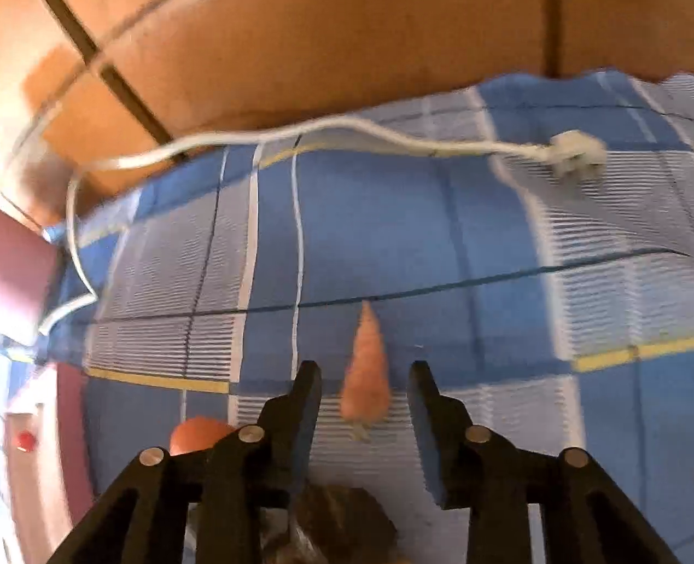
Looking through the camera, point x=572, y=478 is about 5.2 cm away.
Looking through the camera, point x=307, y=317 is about 18.0 cm away.
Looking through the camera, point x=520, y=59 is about 20.9 cm away.
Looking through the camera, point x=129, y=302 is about 23.7 cm away.
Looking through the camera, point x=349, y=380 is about 15.2 cm away.
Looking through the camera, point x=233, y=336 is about 19.0 cm away.
